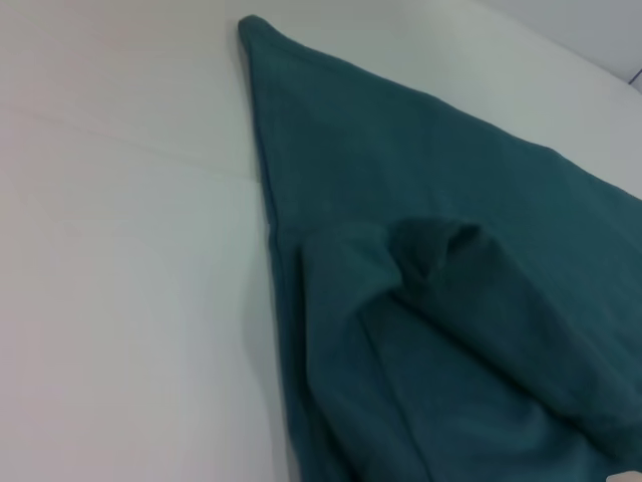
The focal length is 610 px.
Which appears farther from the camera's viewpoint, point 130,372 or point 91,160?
point 91,160

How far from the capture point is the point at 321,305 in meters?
0.278

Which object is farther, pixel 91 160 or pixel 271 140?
pixel 271 140

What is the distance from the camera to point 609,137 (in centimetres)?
74.8

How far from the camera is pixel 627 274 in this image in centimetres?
48.4

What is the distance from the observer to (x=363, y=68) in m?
0.512

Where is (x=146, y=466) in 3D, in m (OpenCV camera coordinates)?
(-0.053, 0.071, 0.197)

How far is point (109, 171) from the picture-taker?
282 mm

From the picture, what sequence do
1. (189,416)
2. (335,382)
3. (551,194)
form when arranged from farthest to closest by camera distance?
(551,194), (335,382), (189,416)

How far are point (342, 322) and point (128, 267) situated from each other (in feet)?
0.314

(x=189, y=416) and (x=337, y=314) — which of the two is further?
(x=337, y=314)

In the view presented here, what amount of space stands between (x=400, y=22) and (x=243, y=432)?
53.7 centimetres

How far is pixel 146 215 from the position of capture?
0.898ft

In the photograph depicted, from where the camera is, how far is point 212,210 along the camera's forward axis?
0.976 feet

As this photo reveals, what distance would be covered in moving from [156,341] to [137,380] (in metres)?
0.019

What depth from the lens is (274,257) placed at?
11.55 inches

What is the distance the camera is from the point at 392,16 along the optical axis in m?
0.650

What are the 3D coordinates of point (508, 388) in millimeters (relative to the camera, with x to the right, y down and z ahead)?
(97, 72, 309)

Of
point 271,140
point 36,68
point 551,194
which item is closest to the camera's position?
point 36,68

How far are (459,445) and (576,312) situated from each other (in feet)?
0.585

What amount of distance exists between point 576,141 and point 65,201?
570 mm

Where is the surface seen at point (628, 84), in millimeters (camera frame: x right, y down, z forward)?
(530, -269, 1040)

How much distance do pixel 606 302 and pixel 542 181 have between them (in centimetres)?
13.8
